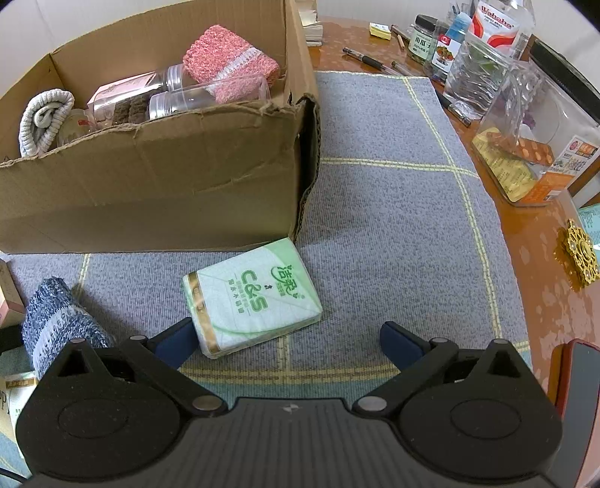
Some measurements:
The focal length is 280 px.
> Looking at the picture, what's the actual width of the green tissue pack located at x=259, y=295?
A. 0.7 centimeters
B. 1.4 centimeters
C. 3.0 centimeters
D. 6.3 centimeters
D. 6.3 centimeters
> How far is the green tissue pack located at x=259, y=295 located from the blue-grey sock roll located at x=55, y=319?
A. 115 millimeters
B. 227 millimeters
A. 115 millimeters
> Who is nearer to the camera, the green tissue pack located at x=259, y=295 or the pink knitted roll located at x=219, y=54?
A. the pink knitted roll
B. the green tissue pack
B. the green tissue pack
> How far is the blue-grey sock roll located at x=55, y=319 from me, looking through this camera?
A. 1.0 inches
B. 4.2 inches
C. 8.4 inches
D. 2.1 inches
B. 4.2 inches
